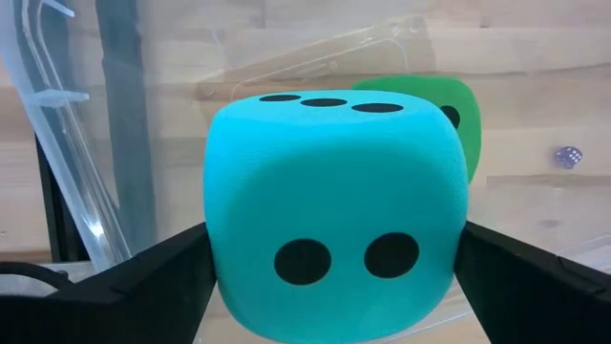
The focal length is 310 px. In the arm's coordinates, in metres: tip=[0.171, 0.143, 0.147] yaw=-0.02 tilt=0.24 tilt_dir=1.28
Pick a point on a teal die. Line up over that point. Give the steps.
Teal die: at (336, 170)
Spot straight below the gripper: (336, 228)
Gap right in the image ≈ -0.004 m
Gap up in the image ≈ 0.024 m
Image right, in the arm's axes = (cos(yaw), sin(yaw)) = (cos(-0.02), sin(-0.02)) = (1.000, -0.020)
Image up, in the arm's axes = (-sin(yaw), cos(yaw)) = (0.020, 1.000)
Move = gap right × image right + gap up × image up = -0.004 × (1.000, -0.020) + 0.024 × (0.020, 1.000) = (-0.004, 0.024) m
Goal = tip + move = (0.171, 0.143) + (-0.004, 0.024) = (0.167, 0.167) m
Length of the move = √((-0.004)² + 0.024²) = 0.024 m
Lined up to begin with (within 0.02 m)? 0.024 ≥ 0.02, so no
